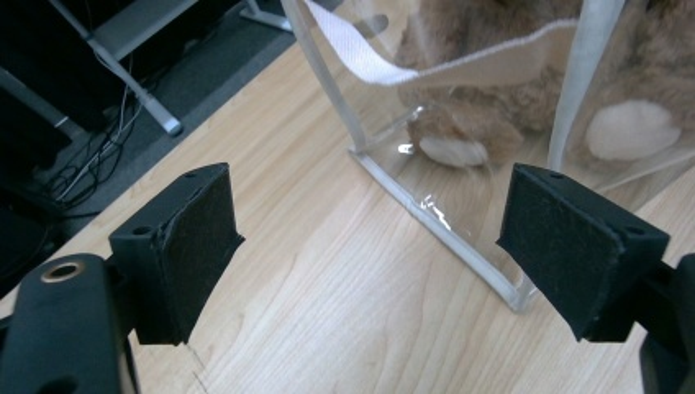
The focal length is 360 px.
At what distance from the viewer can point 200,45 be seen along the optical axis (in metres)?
2.042

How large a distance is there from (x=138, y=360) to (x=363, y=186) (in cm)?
23.7

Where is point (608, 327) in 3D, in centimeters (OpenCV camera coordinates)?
(5.3, 2.7, 7.1)

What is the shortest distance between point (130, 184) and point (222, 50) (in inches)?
35.33

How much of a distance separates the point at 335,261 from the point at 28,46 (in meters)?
2.002

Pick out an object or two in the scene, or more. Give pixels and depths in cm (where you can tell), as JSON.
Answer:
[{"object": "white strap", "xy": [361, 56], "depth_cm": 20.6}, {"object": "brown teddy bear", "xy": [492, 123]}, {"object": "clear bag", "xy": [443, 222]}, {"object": "table", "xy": [328, 312], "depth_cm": 26.5}]

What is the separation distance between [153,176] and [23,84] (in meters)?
1.797

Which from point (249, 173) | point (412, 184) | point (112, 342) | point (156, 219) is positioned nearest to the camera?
point (112, 342)

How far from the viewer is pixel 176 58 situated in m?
2.028

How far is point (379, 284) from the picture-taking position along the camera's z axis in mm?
265

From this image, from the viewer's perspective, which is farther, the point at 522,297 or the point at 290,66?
the point at 290,66

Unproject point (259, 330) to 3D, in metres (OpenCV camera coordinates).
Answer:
(-0.066, 0.103, 0.273)

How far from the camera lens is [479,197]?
11.04 inches

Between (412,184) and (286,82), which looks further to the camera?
(286,82)

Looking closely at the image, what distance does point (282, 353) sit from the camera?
25.8 cm

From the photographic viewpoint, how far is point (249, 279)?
300mm

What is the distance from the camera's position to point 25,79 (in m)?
1.586

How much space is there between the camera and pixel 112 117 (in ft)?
6.114
